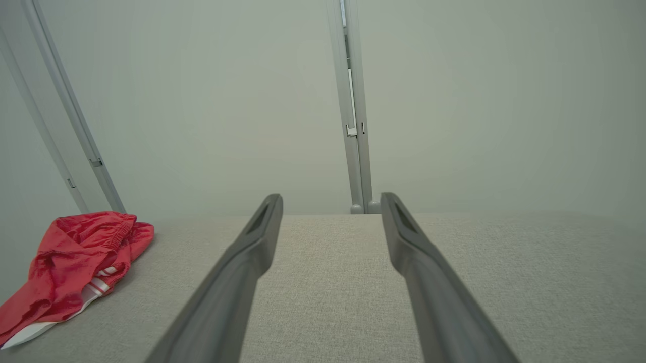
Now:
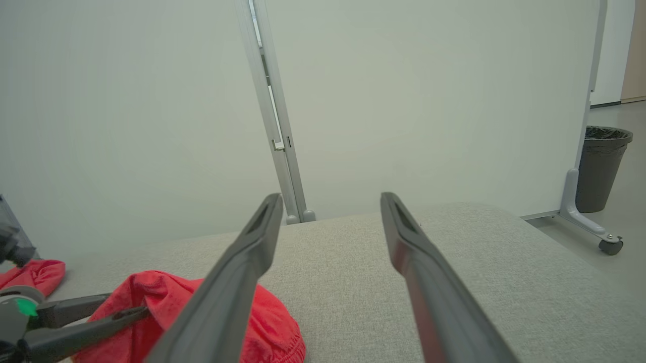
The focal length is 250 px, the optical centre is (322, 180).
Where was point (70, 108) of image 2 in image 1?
[163, 85]
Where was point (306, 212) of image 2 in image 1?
[371, 202]
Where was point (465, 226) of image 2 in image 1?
[585, 242]
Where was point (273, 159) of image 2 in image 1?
[344, 145]
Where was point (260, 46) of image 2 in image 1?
[345, 26]
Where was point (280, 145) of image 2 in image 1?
[353, 131]
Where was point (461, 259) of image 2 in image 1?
[588, 282]
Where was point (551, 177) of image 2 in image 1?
out of view
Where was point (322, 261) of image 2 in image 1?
hidden
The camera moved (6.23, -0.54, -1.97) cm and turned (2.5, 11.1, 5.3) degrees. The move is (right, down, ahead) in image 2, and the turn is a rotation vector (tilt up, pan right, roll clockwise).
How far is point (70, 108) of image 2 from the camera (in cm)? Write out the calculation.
Match in image 1: (163, 85)
Lens distortion: too large to triangulate
Estimated depth ≈ 67.7 cm
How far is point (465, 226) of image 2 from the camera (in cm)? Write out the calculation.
Match in image 1: (585, 242)
Lens distortion: too large to triangulate
Estimated depth ≈ 39.6 cm
